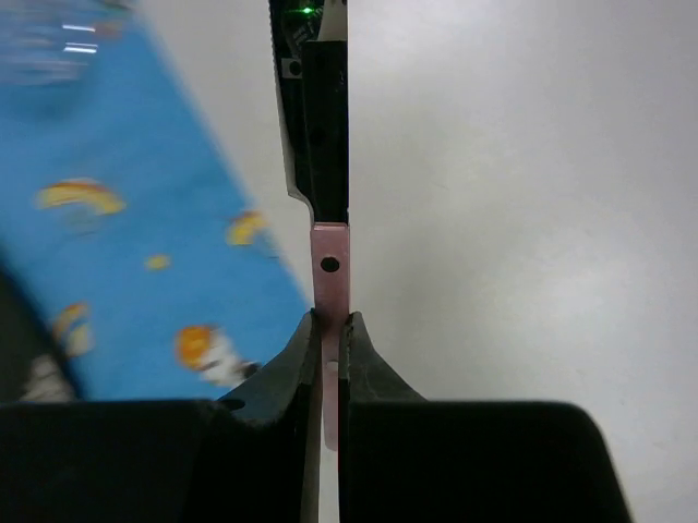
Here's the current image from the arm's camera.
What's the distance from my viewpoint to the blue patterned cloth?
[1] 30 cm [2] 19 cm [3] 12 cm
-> 1
